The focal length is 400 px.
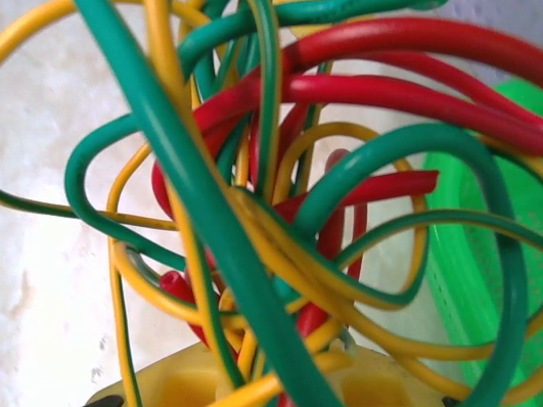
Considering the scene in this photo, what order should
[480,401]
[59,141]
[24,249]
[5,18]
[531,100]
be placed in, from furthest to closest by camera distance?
[5,18] > [59,141] > [24,249] > [531,100] > [480,401]

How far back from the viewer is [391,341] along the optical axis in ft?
0.229

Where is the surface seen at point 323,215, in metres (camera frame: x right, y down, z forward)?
(0.008, 0.002, 0.062)

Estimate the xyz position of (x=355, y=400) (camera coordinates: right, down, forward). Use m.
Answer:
(0.015, 0.036, 0.073)

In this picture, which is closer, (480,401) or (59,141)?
(480,401)

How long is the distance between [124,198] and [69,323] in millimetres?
77

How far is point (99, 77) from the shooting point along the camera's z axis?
279 mm

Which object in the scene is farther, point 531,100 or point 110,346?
point 110,346

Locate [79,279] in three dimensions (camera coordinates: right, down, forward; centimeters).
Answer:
(-11.1, 4.4, 23.4)

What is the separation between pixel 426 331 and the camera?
236mm

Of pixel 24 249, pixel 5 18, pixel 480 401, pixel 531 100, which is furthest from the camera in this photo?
pixel 5 18

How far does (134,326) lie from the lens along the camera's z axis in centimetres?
22.7

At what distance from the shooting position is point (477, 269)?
6.00 inches

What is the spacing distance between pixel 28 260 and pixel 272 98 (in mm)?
228

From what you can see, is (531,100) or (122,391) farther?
(531,100)

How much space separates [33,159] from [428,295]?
0.261m

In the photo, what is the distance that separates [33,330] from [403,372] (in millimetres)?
220

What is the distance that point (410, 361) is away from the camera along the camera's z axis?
2.82 inches

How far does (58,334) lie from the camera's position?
8.80 inches

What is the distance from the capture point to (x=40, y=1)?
296 millimetres

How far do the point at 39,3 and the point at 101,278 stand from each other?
212 mm

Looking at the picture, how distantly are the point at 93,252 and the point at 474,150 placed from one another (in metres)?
0.226

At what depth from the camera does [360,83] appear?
0.199 feet
